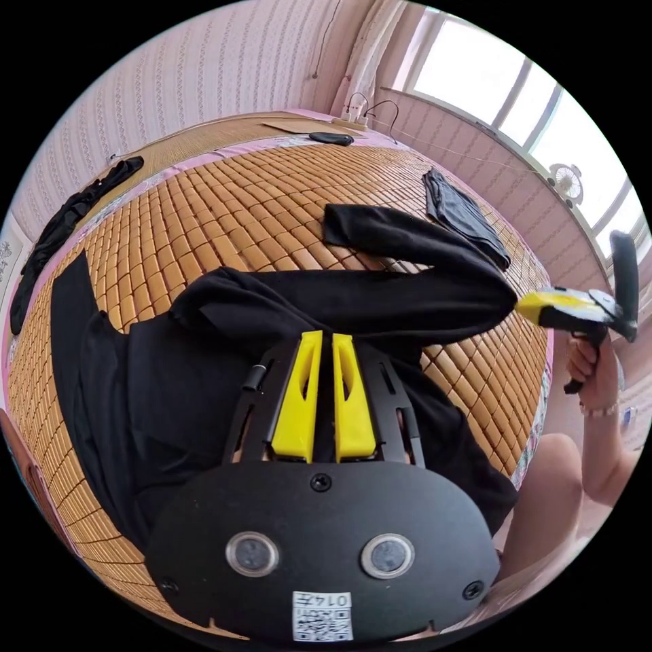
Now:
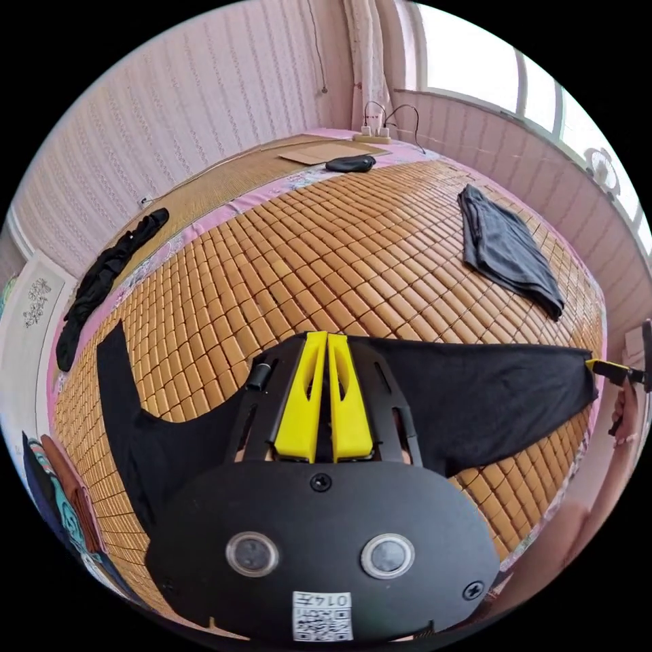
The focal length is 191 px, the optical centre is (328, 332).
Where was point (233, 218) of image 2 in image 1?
[220, 160]
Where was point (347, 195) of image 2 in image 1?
[330, 157]
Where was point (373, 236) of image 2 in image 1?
[353, 185]
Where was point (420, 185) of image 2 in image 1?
[391, 163]
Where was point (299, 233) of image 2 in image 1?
[289, 173]
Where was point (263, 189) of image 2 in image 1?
[248, 144]
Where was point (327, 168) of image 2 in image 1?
[310, 138]
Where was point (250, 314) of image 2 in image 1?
[244, 219]
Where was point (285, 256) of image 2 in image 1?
[277, 185]
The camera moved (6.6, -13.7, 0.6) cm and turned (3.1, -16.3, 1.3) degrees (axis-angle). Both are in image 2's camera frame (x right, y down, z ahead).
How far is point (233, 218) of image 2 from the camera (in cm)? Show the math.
In image 1: (220, 160)
Lens distortion: too large to triangulate
Depth by eye ~ 44.6 cm
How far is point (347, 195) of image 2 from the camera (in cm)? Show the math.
In image 1: (330, 157)
Lens distortion: too large to triangulate
Depth by eye ~ 44.0 cm
